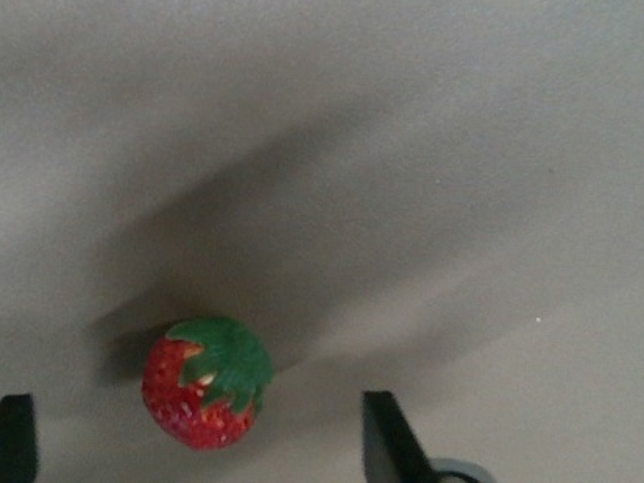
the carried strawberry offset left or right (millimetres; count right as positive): 3
